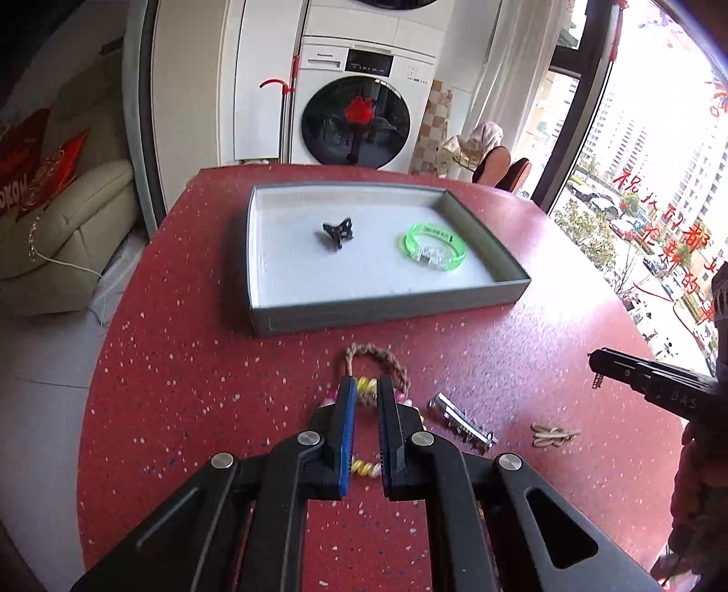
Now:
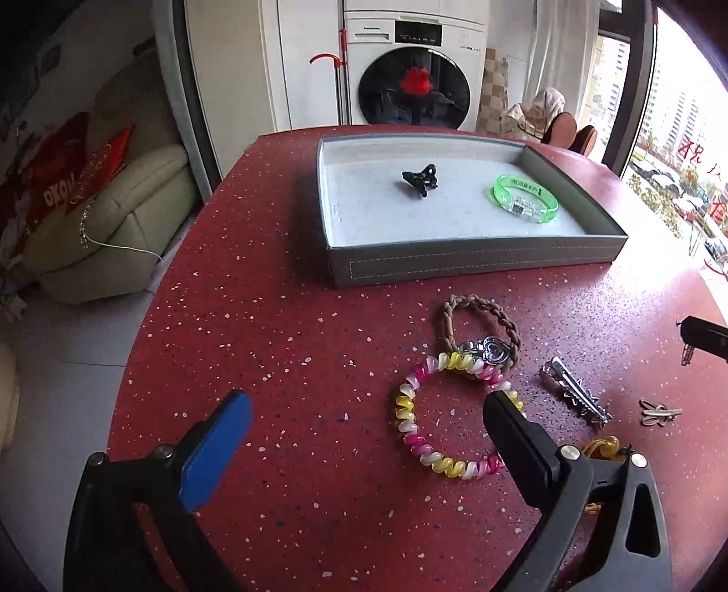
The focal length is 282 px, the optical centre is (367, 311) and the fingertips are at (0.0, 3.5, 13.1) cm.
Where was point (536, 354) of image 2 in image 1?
[425, 391]
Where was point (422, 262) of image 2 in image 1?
[329, 316]
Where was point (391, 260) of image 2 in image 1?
[302, 316]
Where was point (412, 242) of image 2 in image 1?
[320, 302]
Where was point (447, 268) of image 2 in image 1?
[353, 319]
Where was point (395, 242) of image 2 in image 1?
[305, 302]
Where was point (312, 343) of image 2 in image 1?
[239, 384]
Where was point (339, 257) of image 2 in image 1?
[259, 314]
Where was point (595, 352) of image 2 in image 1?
[485, 386]
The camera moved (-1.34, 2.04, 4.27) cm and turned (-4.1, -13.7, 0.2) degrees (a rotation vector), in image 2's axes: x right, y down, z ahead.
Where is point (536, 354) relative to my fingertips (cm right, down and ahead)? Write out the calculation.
Same point in image 1: (425, 391)
Lens distortion: too large to triangulate
Estimated depth ≈ 15.6 cm
Right of the camera ≈ 10.9 cm
Down from the camera ≈ 2.8 cm
From the fingertips = (right, down, depth) - fingertips = (10.9, 2.8, 15.6) - (0.0, 3.5, 13.1) = (10.9, -0.7, 2.5) cm
If I closed now, would that point be between the fingertips? no
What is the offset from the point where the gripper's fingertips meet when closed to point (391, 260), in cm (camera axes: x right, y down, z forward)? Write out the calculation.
Same point in image 1: (302, 316)
Lens distortion: small
Without the rotation = (302, 316) rotated by (4.1, 13.7, -0.2) degrees = (371, 296)
Disparity in y = 296 - 260 = 36 px
Pixels from centre = 296 - 311 = -15 px
Depth = (focal length · move down - pixels from centre · move ahead) / disparity = (282 · 2.04 - (-15) · 4.27) / 36 = (575.28 - (-64.05)) / 36 = 639.33 / 36 = 17.8 cm
Right of the camera = (x - centre x) · depth / focal length = (391 - 367) · 17.8 / 282 = 1.5 cm
Down from the camera = (y - centre y) · depth / focal length = (260 - 311) · 17.8 / 282 = -3.2 cm
From the fingertips = (right, down, depth) - fingertips = (1.5, -3.2, 17.8) - (0.0, 3.5, 13.1) = (1.5, -6.7, 4.7) cm
If I closed now, would that point be between the fingertips? no
